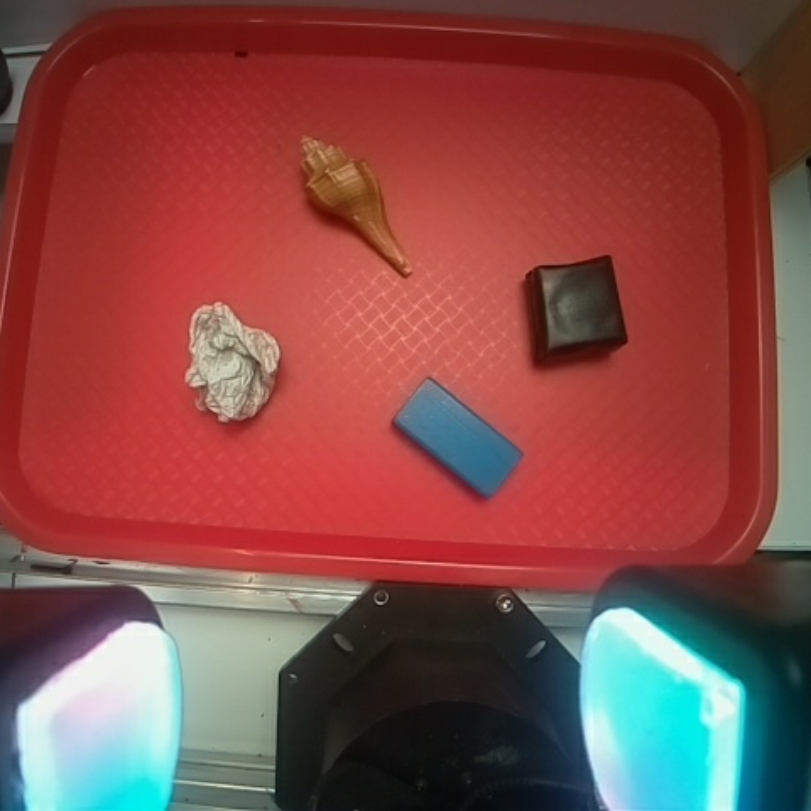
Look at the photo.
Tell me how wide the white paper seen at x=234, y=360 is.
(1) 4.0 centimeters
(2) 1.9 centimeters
1
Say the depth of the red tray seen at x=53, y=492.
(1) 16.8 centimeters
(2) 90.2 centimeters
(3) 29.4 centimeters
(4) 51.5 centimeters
3
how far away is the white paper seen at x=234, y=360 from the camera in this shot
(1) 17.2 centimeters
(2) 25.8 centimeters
2
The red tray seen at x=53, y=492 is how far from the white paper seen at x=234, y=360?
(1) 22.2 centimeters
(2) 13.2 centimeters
2
